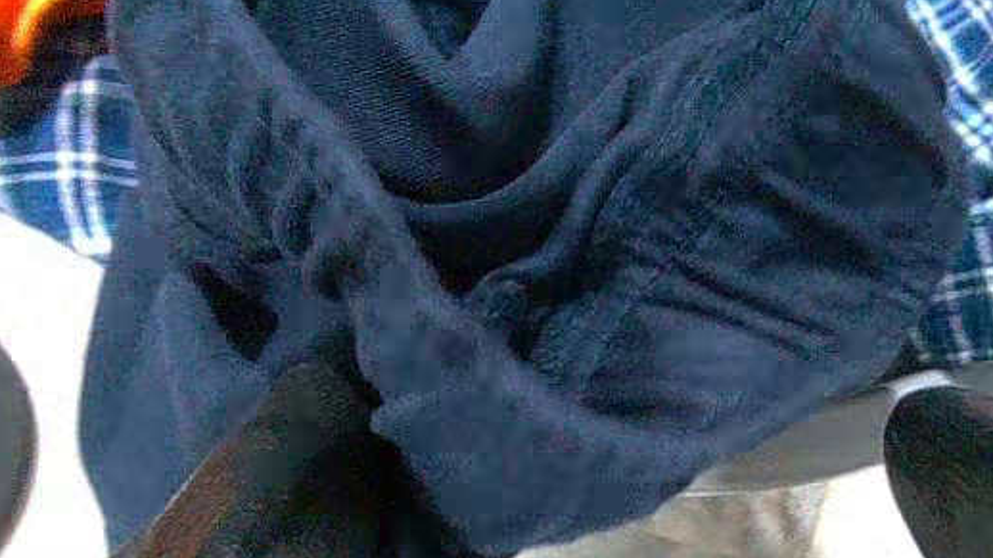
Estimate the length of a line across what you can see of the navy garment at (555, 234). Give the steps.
Actual size ≈ 13.5 cm
Edge pixels: (117, 234), (959, 234)
Size in pixels = 959 − 117 = 842 px
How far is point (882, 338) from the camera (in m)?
0.113
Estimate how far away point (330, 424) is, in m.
0.076
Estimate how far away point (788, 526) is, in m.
0.752
